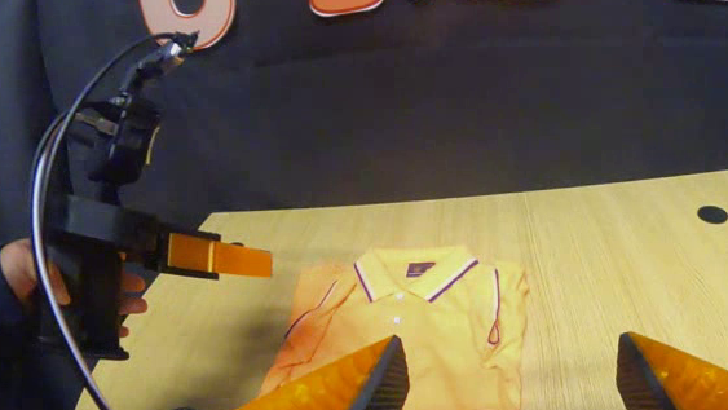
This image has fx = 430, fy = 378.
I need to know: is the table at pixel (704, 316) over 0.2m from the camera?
yes
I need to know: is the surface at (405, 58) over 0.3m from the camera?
yes
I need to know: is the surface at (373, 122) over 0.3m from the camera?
yes
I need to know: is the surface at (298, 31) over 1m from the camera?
no
